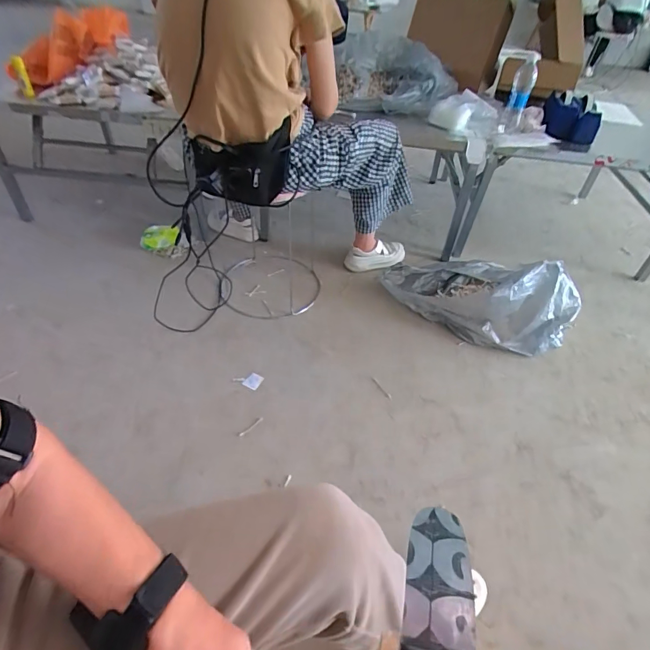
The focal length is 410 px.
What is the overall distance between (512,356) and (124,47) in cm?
167.4

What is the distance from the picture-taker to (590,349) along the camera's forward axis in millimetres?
1320

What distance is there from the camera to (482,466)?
1.006m

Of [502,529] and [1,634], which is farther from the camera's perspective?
[502,529]

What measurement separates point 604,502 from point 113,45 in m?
2.071

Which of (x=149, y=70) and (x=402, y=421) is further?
(x=149, y=70)

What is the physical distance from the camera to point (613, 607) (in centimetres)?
80.3

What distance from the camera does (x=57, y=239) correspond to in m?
1.669

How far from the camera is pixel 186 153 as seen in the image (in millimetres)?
1094

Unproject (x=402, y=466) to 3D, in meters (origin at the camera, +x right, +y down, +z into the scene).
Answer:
(0.189, 0.344, 0.999)

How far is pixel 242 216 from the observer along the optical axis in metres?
1.573

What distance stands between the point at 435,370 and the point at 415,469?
1.050 feet

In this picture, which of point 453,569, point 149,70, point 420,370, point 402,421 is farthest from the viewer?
point 149,70

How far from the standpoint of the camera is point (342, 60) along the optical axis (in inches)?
53.21

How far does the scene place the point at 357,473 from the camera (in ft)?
3.244

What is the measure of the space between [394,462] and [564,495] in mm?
407

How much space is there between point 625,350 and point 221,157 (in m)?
1.341

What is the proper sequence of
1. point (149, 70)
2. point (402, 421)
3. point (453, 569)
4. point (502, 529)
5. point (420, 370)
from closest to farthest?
point (453, 569) < point (502, 529) < point (402, 421) < point (420, 370) < point (149, 70)

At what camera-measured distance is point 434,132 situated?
4.476 feet

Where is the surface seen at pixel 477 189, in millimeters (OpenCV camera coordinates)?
(527, -470, 1425)

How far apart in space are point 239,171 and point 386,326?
0.651m

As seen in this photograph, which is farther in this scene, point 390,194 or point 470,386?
point 390,194

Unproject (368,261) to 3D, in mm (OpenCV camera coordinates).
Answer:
(162, -239, 1545)
